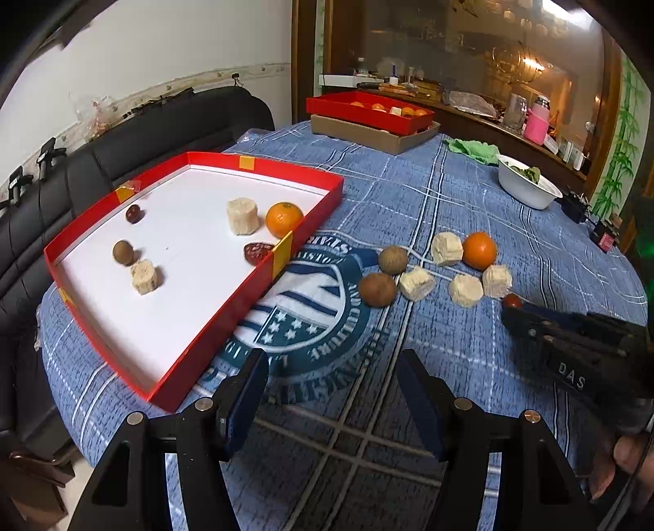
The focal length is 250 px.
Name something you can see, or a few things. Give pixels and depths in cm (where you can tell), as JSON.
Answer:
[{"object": "red tray", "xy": [310, 229], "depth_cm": 21.3}, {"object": "black sofa", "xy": [122, 147]}]

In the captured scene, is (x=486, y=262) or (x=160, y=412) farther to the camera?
(x=486, y=262)

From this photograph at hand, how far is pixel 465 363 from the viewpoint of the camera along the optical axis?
145 millimetres

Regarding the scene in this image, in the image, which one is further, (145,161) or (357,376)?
(145,161)

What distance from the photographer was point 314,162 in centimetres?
34.4

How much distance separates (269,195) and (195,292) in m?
0.15

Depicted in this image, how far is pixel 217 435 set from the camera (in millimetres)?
63

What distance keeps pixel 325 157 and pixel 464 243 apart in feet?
0.87

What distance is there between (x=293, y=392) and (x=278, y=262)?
92mm

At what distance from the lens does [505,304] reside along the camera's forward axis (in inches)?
6.54

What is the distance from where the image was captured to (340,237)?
221 millimetres

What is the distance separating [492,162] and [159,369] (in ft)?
2.25

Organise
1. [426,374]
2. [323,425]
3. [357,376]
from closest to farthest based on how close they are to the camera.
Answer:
1. [426,374]
2. [323,425]
3. [357,376]

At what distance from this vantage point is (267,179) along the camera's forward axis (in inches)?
11.27

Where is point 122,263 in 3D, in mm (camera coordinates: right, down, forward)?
(-180, -23, 165)

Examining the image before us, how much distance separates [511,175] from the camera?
0.31 m

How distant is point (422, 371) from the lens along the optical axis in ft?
0.30

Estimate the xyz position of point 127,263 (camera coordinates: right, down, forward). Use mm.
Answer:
(-177, -24, 169)
